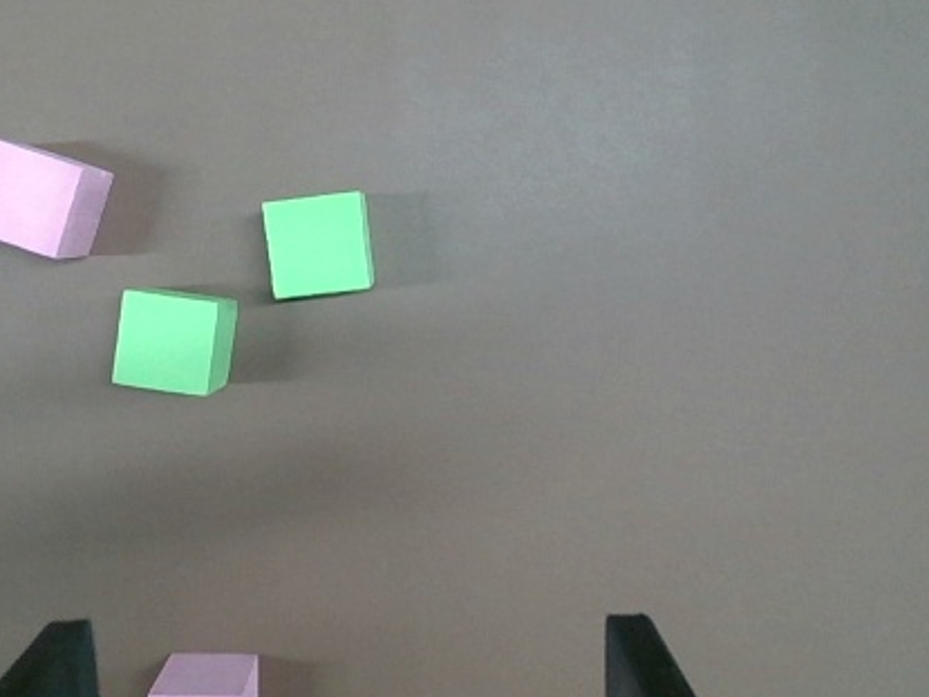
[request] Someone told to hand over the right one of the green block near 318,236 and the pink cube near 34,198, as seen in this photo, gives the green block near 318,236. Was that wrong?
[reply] no
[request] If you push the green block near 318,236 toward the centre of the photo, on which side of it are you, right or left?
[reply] left
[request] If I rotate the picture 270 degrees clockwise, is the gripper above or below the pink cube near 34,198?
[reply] above
